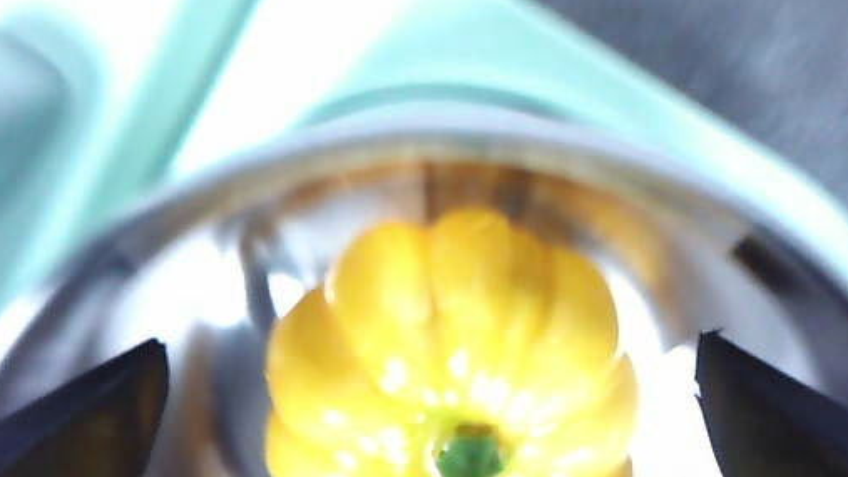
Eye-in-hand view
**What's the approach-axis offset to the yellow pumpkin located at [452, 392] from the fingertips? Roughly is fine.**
Close to 1 cm.

